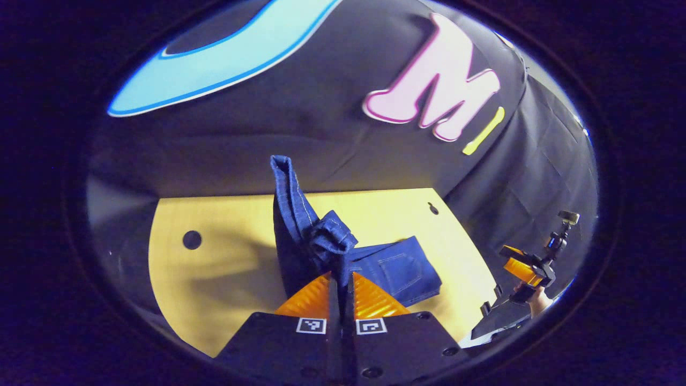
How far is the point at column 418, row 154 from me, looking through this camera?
15 inches
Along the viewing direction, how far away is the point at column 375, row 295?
4 inches
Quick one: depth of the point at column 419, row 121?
11 inches
